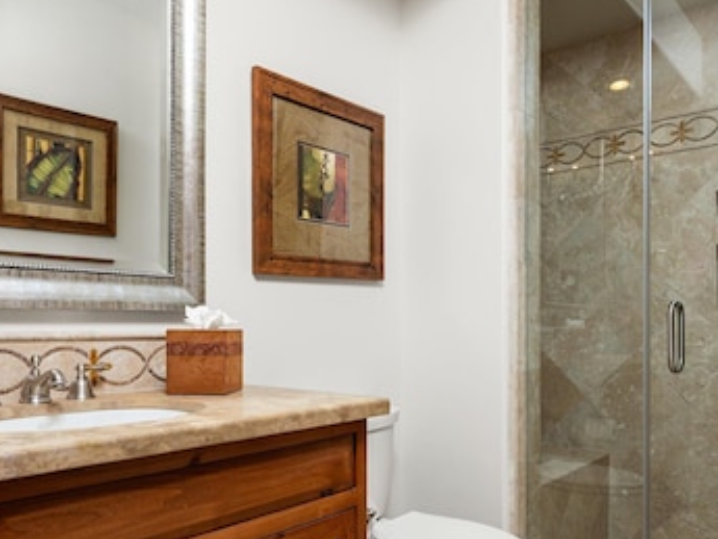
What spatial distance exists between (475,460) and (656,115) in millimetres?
1370

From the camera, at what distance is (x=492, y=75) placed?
2142mm

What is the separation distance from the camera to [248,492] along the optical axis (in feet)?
3.22

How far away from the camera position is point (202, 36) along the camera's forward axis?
65.0 inches

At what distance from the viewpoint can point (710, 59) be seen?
7.58 ft

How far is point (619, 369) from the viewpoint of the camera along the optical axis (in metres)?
2.11

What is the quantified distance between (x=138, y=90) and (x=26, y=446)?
1.05 metres

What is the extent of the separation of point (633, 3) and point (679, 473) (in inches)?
66.4

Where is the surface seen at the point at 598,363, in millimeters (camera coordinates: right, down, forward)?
(851, 340, 2150)

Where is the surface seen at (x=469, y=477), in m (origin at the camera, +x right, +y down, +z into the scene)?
(0.38, 0.72, 2.03)

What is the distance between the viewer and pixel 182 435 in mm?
853

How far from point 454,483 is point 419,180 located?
3.62 feet

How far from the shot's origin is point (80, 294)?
1.35 m

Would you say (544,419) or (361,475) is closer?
(361,475)

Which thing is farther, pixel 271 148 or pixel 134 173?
pixel 271 148

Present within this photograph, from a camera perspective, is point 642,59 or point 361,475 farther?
point 642,59

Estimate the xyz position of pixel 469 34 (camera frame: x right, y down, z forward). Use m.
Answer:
(0.38, -0.80, 2.20)

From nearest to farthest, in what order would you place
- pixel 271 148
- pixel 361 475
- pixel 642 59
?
pixel 361 475, pixel 271 148, pixel 642 59

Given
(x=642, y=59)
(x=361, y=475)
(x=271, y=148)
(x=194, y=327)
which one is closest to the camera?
(x=361, y=475)

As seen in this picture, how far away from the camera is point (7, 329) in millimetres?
1246

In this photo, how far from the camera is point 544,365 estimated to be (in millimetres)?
2123

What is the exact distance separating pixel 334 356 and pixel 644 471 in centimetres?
114

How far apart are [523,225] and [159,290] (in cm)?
121
